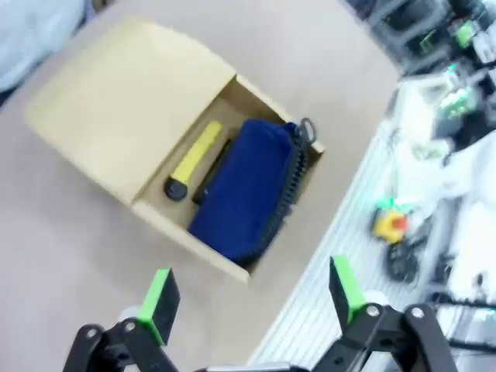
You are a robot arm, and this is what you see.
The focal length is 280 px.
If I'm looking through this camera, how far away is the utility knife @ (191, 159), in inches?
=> 16.6 in
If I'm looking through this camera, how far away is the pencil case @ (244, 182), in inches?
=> 15.1 in
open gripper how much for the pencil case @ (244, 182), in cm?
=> 11.2 cm
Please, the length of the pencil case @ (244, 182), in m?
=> 0.207 m
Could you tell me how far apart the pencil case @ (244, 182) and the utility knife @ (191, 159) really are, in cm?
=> 9.7 cm
